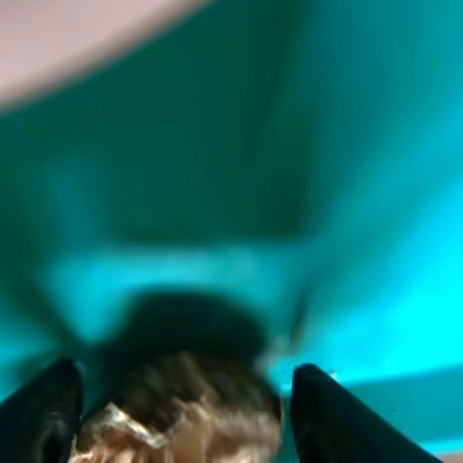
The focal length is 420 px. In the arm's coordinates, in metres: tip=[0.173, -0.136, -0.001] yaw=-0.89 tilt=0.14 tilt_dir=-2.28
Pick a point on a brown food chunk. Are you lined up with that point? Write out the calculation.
Brown food chunk: at (180, 412)
Spot straight below the gripper: (184, 380)
Offset right in the image ≈ -0.001 m
Offset up in the image ≈ 0.001 m
Image right, in the arm's axes = (cos(yaw), sin(yaw)) = (cos(-0.89), sin(-0.89)) = (0.629, -0.777)
Image up, in the arm's axes = (-sin(yaw), cos(yaw)) = (0.777, 0.629)
Move = offset right × image right + offset up × image up = -0.001 × (0.629, -0.777) + 0.001 × (0.777, 0.629) = (0.000, 0.001) m
New position = tip + move = (0.173, -0.136) + (0.000, 0.001) = (0.173, -0.135) m
Length of the move = √(0.000² + 0.001²) = 0.001 m
Lined up (within 0.02 m)? 0.001 < 0.02, so yes
